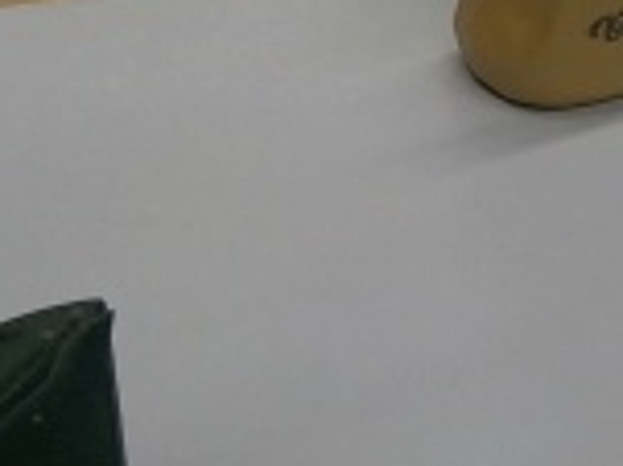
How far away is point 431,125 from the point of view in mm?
316

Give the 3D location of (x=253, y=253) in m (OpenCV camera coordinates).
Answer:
(-0.015, 0.006, 0.260)

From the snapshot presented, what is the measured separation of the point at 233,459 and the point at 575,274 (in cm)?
11.1

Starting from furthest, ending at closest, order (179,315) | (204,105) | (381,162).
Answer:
1. (204,105)
2. (381,162)
3. (179,315)

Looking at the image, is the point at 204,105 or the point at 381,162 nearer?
the point at 381,162

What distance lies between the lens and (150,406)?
21.5 centimetres

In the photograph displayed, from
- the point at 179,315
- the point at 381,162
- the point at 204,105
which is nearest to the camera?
the point at 179,315

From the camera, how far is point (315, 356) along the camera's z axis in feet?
0.741

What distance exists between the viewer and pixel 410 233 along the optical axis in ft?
0.875

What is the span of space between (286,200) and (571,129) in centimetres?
10.9

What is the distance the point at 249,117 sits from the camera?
323 millimetres

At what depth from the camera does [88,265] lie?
258 mm

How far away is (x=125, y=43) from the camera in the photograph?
1.208 ft

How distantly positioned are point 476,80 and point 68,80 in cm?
15.1

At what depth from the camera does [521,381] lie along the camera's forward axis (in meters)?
0.217

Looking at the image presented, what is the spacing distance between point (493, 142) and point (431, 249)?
0.219 feet

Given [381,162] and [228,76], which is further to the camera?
[228,76]

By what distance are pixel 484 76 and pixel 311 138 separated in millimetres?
70

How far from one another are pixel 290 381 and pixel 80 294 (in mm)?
65

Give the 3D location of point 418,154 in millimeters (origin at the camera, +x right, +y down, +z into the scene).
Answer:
(37, -26, 302)

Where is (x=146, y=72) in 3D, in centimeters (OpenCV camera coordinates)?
(-5.9, -5.9, 34.9)

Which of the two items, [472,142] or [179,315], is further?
[472,142]

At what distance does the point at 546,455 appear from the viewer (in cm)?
19.7
